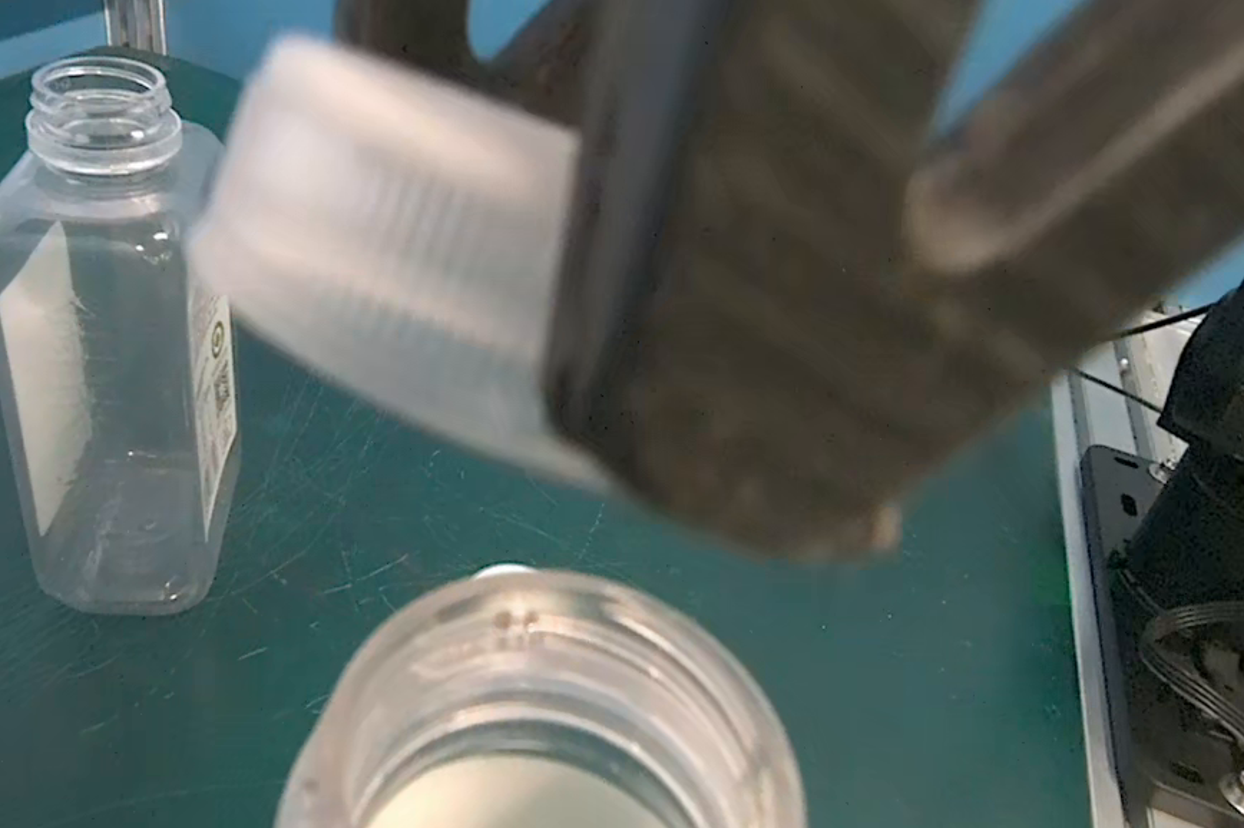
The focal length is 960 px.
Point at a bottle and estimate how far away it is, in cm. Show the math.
Location: (101, 315)
Endpoints: (87, 56), (123, 612)
Span in the image = √((123 - 87)² + (612 - 56)²) = 557 px
Physical span ≈ 16.0 cm
Distance = focal length × physical span / span in the image = 960 × 16.0 / 557 = 27.6 cm
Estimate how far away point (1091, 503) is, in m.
0.421
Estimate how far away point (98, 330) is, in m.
0.259
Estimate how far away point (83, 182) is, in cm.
25.2
